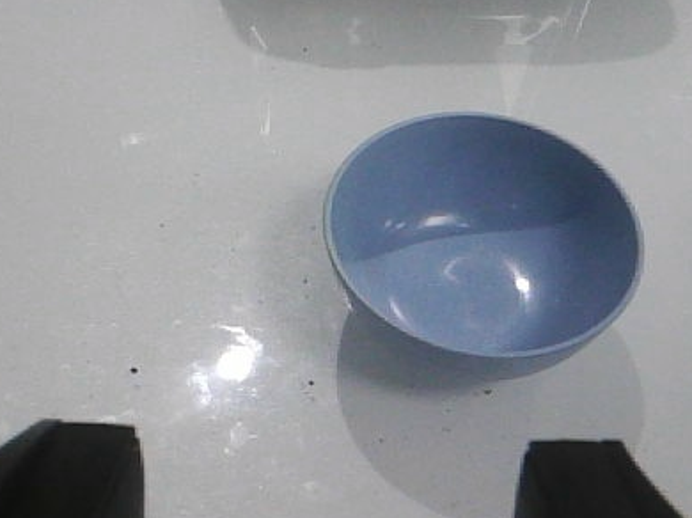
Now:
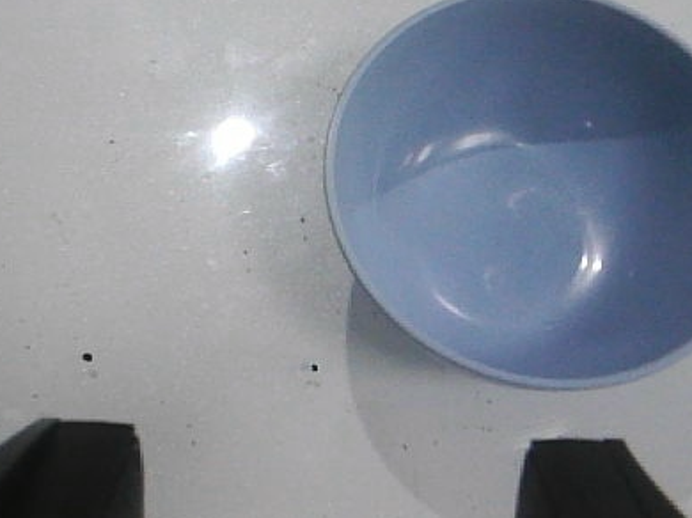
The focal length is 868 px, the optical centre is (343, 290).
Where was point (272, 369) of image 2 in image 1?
[277, 385]
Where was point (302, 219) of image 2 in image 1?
[305, 280]
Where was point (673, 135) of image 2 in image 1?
[579, 215]
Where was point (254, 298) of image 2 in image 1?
[265, 334]
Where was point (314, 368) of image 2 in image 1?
[311, 383]
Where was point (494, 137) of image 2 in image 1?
[449, 226]
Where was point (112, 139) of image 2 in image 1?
[159, 223]
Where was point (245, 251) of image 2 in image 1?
[258, 301]
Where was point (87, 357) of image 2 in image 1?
[133, 370]
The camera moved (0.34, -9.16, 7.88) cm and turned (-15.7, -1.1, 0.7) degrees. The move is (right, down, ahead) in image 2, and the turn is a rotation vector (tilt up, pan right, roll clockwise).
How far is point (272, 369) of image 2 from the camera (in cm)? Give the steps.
Same point in image 1: (277, 385)
Lens distortion: small
With the camera's turn undone = (277, 385) rotated by (15.7, 1.1, -0.7) degrees = (293, 146)
Disparity in y = 146 − 369 = -223 px
Pixels from centre = 146 − 290 = -144 px
Depth = (focal length × move down − pixels from centre × move ahead) ÷ disparity = (868 × (-9.16) − (-144) × 7.88) ÷ (-223) = (-7950.88 − (-1134.72)) ÷ (-223) = -6816.16 ÷ (-223) = 30.6 cm
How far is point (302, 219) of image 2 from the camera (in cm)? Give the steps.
Same point in image 1: (305, 280)
Lens distortion: small
With the camera's turn undone = (305, 280) rotated by (15.7, 1.1, -0.7) degrees = (319, 36)
Disparity in y = 36 − 219 = -183 px
Pixels from centre = 36 − 290 = -254 px
Depth = (focal length × move down − pixels from centre × move ahead) ÷ disparity = (868 × (-9.16) − (-254) × 7.88) ÷ (-183) = (-7950.88 − (-2001.52)) ÷ (-183) = -5949.36 ÷ (-183) = 32.5 cm
